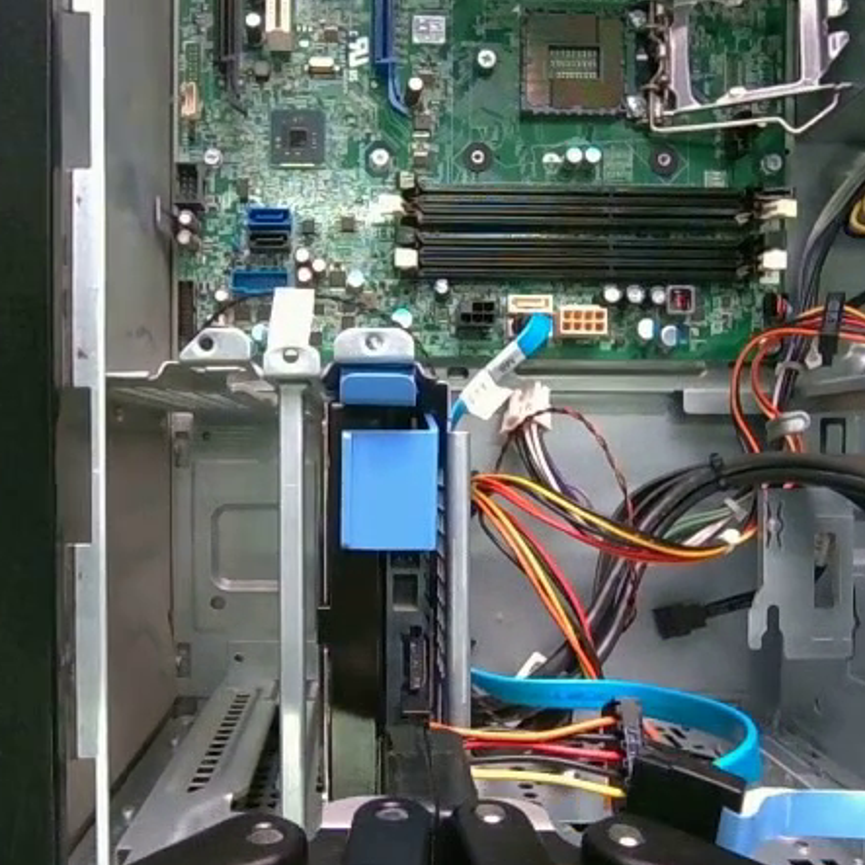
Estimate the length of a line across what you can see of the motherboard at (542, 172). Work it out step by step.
Actual size ≈ 24.0 cm
Edge pixels: (176, 172), (782, 172)
Size in the image = 782 − 176 = 606 px
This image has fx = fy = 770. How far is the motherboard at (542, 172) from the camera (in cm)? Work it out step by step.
Depth = focal length × actual size ÷ size in the image = 770 × 24.0 ÷ 606 = 30.5 cm
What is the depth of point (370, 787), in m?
0.172
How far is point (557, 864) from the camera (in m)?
0.099
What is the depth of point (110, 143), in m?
0.241
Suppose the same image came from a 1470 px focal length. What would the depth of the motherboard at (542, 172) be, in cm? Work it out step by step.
Depth = focal length × actual size ÷ size in the image = 1470 × 24.0 ÷ 606 = 58.2 cm
